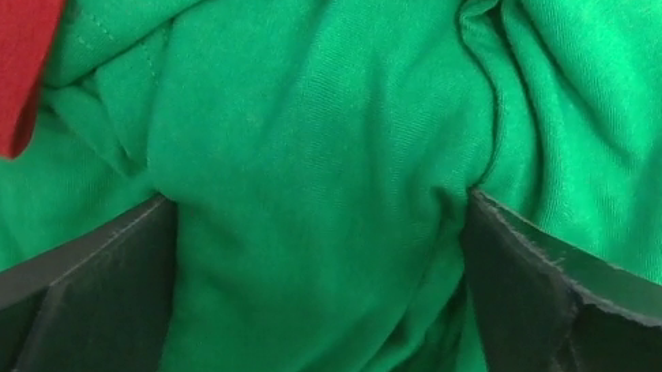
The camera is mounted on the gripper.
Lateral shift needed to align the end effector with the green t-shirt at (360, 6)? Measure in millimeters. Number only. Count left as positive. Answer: -10
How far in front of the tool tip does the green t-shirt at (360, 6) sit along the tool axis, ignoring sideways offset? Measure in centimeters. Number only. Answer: 2.4
